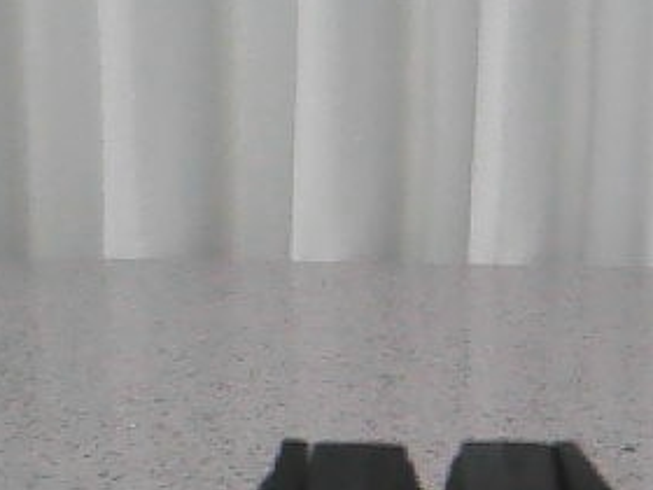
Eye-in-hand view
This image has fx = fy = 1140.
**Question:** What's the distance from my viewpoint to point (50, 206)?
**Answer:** Roughly 33.1 in

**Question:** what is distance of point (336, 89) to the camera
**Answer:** Roughly 31.3 in

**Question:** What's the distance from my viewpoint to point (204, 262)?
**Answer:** Roughly 32.4 in

